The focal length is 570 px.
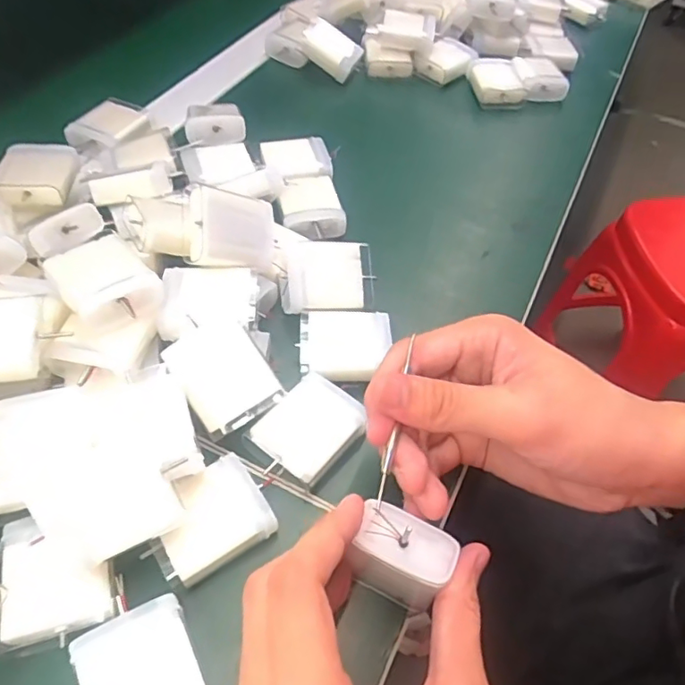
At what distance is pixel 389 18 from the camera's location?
20.84 inches

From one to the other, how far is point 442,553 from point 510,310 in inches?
7.55

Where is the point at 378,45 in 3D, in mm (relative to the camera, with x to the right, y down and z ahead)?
(33, -269, 512)

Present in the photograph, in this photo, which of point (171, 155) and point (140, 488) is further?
point (171, 155)

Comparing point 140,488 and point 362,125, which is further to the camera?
point 362,125

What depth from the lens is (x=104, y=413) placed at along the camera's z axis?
0.817 feet

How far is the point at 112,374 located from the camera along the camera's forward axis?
266 mm

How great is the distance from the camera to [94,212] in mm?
330

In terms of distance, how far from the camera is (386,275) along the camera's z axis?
1.192 ft

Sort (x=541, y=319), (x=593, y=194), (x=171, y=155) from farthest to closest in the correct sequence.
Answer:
(x=593, y=194) → (x=541, y=319) → (x=171, y=155)

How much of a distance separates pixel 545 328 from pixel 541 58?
25.61 inches

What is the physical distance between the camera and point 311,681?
0.163m

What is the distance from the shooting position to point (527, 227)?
41.3 cm

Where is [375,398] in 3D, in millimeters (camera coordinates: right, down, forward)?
(13, 22, 227)

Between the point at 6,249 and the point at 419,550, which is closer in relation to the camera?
the point at 419,550

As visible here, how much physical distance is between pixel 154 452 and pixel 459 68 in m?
0.447

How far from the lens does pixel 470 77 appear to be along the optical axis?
0.515 metres

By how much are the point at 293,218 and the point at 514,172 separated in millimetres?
196

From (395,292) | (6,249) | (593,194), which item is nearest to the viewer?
(6,249)

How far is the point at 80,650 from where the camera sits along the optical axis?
21.2 cm

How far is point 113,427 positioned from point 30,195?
17.9cm

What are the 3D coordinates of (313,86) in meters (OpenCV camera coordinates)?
(-0.026, -0.225, 0.498)

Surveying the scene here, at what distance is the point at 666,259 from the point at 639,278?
4.5 centimetres
